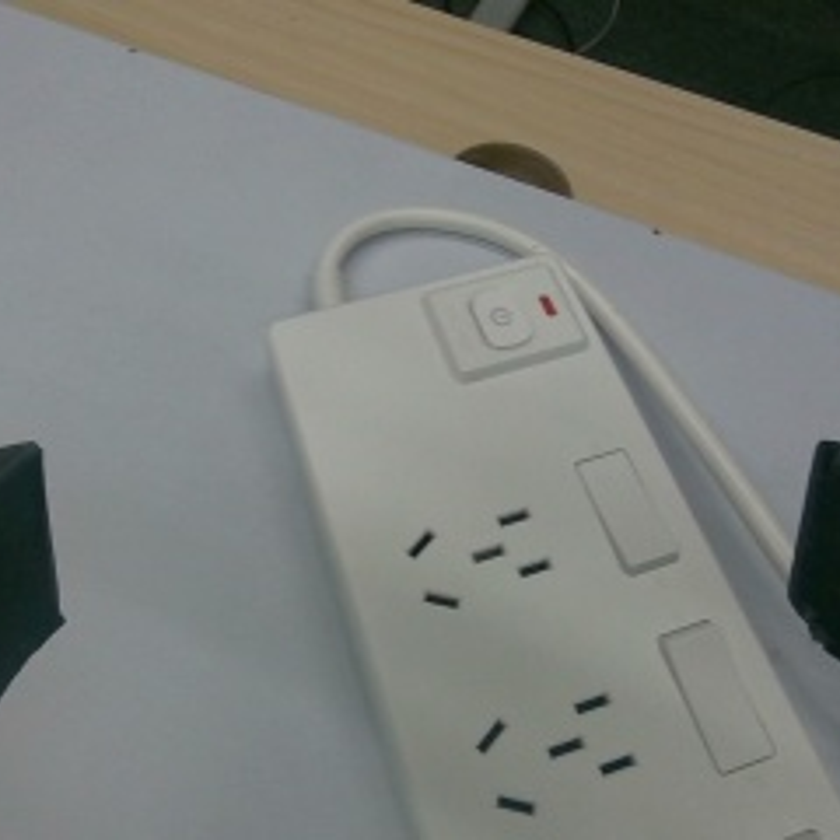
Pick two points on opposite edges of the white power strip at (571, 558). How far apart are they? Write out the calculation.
True size ≈ 8.5 cm
Edges: (364, 654), (688, 504)
Size in pixels = √((688 − 364)² + (654 − 504)²) = 357 px
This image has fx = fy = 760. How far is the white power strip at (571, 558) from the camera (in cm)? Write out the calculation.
Depth = focal length × true size ÷ size in pixels = 760 × 8.5 ÷ 357 = 18.1 cm
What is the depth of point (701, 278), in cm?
23.9
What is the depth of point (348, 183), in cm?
25.7
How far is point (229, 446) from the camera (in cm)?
21.4
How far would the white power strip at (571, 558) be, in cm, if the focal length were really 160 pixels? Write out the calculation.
Depth = focal length × true size ÷ size in pixels = 160 × 8.5 ÷ 357 = 3.8 cm
